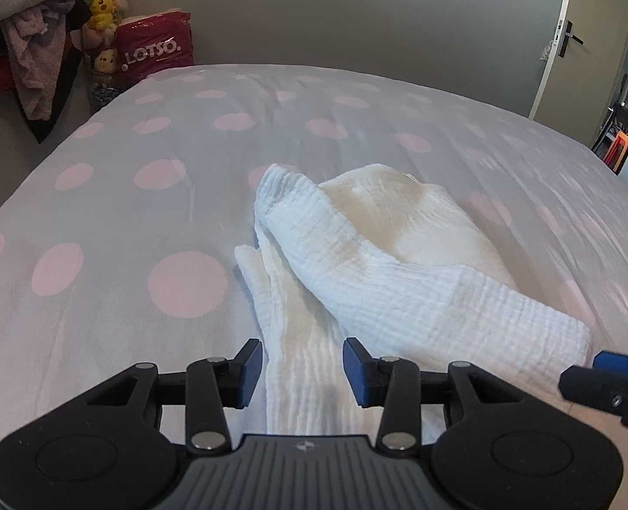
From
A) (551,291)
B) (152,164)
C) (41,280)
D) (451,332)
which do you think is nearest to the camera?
(451,332)

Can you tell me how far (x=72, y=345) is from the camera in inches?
8.11

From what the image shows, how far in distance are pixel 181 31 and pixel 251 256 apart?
1.58 m

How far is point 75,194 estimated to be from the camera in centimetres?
34.0

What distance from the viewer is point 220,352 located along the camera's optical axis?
226 mm

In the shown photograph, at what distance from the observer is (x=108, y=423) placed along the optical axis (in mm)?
55

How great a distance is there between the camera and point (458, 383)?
0.08m

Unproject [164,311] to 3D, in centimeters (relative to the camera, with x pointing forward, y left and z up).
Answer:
(24.4, 12.3, -4.6)

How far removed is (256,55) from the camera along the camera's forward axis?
4.828 ft

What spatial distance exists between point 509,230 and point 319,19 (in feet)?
5.08

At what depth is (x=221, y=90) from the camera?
25.12 inches

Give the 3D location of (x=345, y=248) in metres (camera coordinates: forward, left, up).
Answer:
(0.244, -0.024, 0.005)

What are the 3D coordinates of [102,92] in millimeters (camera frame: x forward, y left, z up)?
(1339, 1163, 922)

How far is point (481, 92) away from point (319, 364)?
1.99 meters

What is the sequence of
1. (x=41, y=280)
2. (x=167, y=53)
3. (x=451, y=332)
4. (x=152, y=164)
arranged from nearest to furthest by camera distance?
(x=451, y=332)
(x=41, y=280)
(x=152, y=164)
(x=167, y=53)

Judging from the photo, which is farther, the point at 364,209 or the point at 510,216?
the point at 510,216

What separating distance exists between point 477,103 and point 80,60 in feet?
5.97

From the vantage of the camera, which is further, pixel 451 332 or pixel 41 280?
pixel 41 280

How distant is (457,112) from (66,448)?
0.95 meters

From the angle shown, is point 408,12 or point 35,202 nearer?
point 35,202

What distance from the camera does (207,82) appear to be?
699mm

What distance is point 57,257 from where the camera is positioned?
265mm

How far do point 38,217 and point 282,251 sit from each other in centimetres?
33.8
